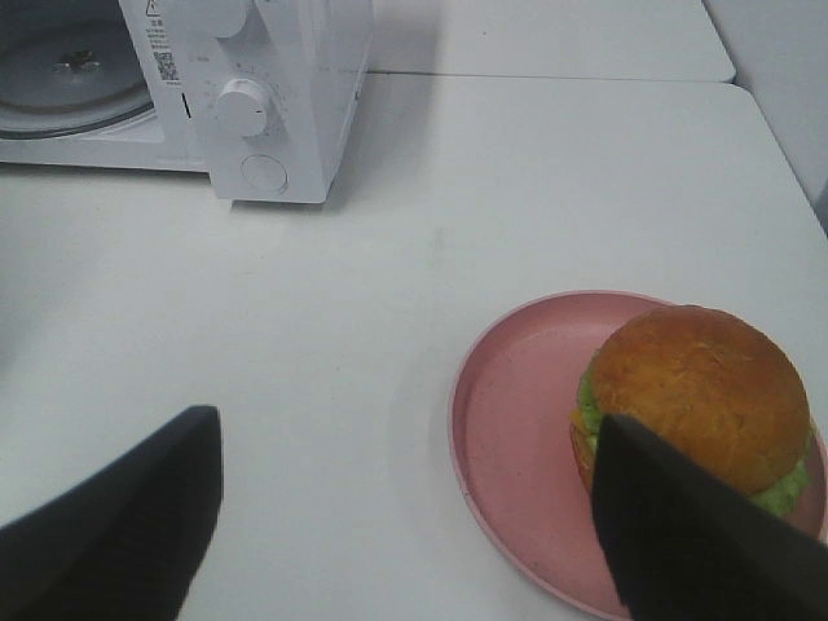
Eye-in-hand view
Is the round pink plate located at (518, 428) leftward or rightward of the gripper? right
Depth estimate for the burger located at (699, 390), please. Answer in centimeters. A rough figure will do. 28
left or right of the jaws: the burger located at (699, 390) right
